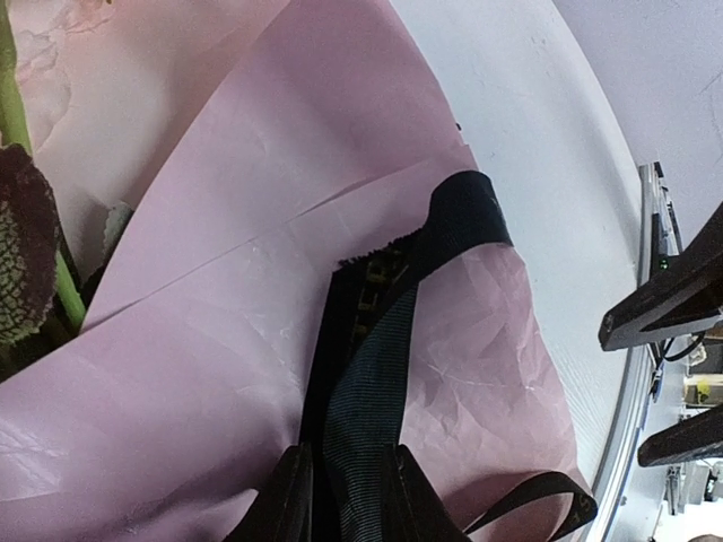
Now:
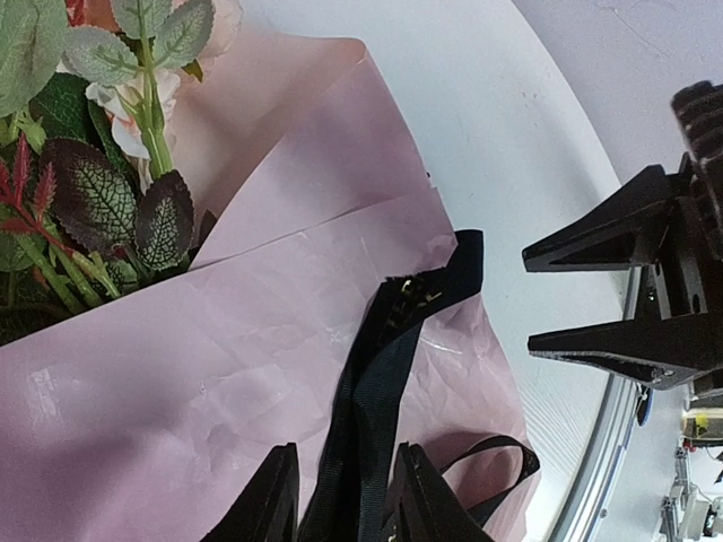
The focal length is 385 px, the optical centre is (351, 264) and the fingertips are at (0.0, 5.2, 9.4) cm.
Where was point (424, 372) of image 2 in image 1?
[451, 416]
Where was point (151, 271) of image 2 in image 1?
[4, 347]
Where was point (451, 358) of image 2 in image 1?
[489, 394]
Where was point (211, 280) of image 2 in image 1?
[115, 342]
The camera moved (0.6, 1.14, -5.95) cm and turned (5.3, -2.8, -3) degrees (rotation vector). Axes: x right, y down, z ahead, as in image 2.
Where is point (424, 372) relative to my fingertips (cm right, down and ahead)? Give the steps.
In image 1: (451, 416)
Lens distortion: noticeable, but triangulation still works here
Without the rotation = (451, 416) rotated by (-5.3, 2.8, 3) degrees = (467, 467)
Parallax in y = 467 - 372 = 95 px
Pixels from centre = 467 - 264 = 203 px
Depth = (focal length * move down - pixels from centre * move ahead) / parallax = (385 * 1.14 - 203 * (-5.95)) / 95 = (438.9 - (-1207.85)) / 95 = 1646.75 / 95 = 17.3 cm
Right of the camera: about 3.4 cm
Down from the camera: about 5.1 cm
Offset = (right, down, depth) - fingertips = (3.4, 5.1, 17.3) - (0.0, 5.2, 9.4) = (3.4, -0.1, 7.9) cm
Between the fingers? no
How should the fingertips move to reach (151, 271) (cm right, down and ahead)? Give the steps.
In image 1: (4, 347)
Lens distortion: too large to triangulate
Depth by eye: about 10.2 cm
Right of the camera: about -5.8 cm
Down from the camera: about 0.2 cm
Offset = (right, down, depth) - fingertips = (-5.8, 0.2, 10.2) - (0.0, 5.2, 9.4) = (-5.8, -5.0, 0.8) cm
Between the fingers? no
